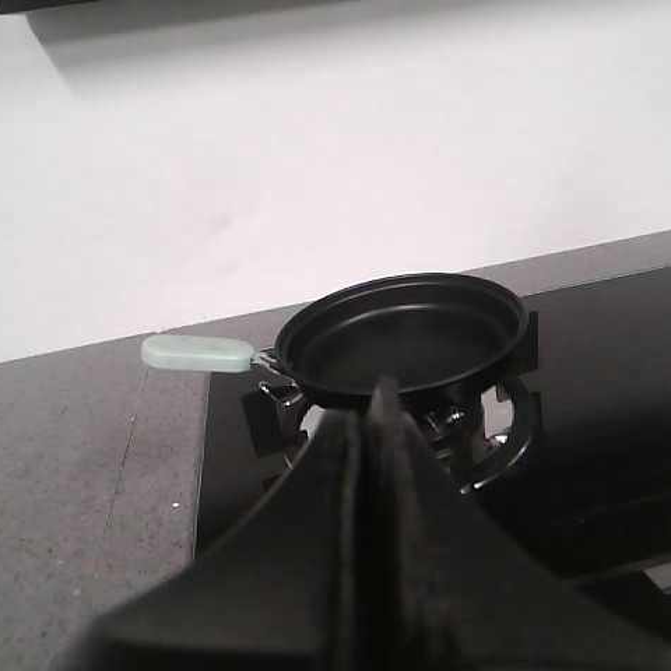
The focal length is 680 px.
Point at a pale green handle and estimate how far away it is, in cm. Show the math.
Location: (197, 355)
Edge pixels: (141, 350), (256, 357)
Apparent span = √((256 - 141)² + (357 - 350)²) = 115 px
Real span ≈ 6.6 cm
Distance = focal length × real span / apparent span = 680 × 6.6 / 115 = 39.0 cm
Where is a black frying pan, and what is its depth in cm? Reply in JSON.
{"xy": [401, 336], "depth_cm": 50.2}
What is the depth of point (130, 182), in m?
0.653
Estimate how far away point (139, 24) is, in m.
0.595
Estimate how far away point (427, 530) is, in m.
0.078
